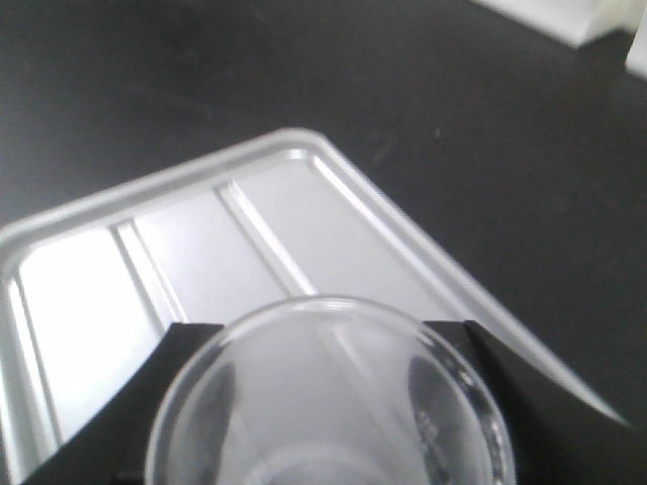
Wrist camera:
Question: what is distance of the silver tray at (203,244) to the camera
Roughly is fine.
Answer: Approx. 8 in

Question: Nearer to camera: point (87,353), or point (623,148)?
Answer: Point (87,353)

Question: What depth does the camera see point (425,160) at? Roughly is fine.
Answer: Approx. 10 in

